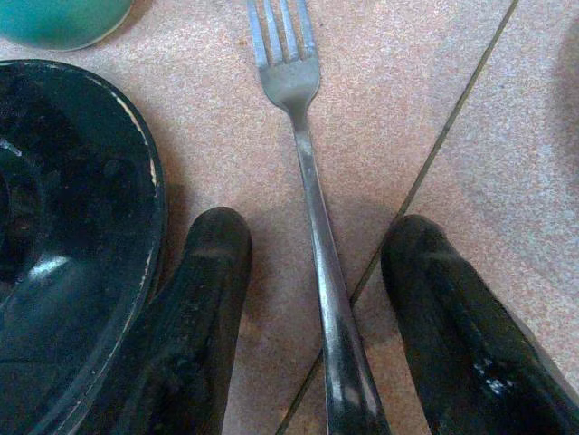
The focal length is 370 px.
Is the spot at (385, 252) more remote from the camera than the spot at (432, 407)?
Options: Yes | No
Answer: Yes
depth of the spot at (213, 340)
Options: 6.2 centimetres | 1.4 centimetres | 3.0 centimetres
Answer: 6.2 centimetres
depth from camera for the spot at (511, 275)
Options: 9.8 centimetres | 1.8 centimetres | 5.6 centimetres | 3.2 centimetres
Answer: 9.8 centimetres
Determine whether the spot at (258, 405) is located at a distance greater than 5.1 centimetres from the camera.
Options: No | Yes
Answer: Yes
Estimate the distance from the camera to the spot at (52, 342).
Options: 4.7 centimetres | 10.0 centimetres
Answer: 10.0 centimetres
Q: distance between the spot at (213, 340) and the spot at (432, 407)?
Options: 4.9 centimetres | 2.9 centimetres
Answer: 4.9 centimetres
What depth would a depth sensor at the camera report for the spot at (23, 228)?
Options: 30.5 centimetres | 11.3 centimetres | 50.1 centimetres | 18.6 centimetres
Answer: 11.3 centimetres
